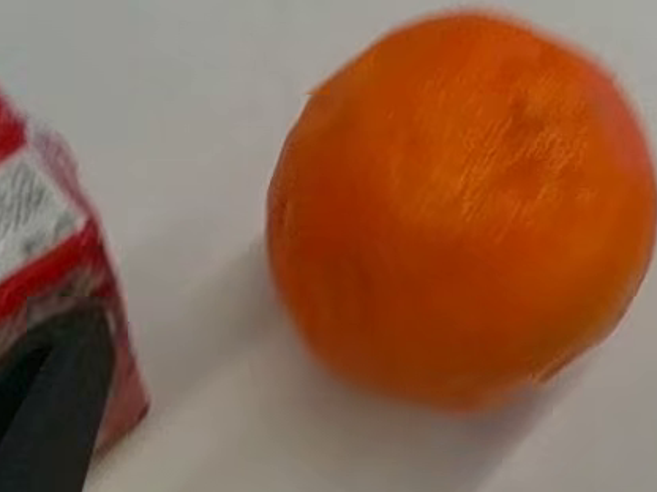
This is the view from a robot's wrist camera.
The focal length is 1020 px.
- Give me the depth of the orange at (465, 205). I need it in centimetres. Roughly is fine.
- 17 cm
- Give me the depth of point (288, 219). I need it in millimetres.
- 189 mm
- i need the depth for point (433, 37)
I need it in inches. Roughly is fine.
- 7 in
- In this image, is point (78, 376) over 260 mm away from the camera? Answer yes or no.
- No
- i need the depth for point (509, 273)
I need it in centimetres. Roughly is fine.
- 17 cm
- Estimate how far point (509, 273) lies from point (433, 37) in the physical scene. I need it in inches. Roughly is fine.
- 2 in
